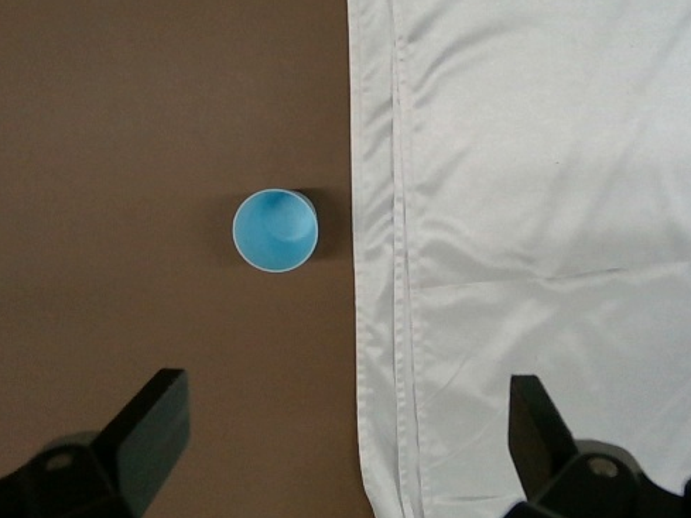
Q1. How far is the blue cup seen at (x=274, y=225) beyond where the jaws currently end, along the gripper axis?
A1. 40.9 centimetres

Q2. Horizontal alignment with the blue cup seen at (x=274, y=225) requires moving which way, left or right?
A2. left

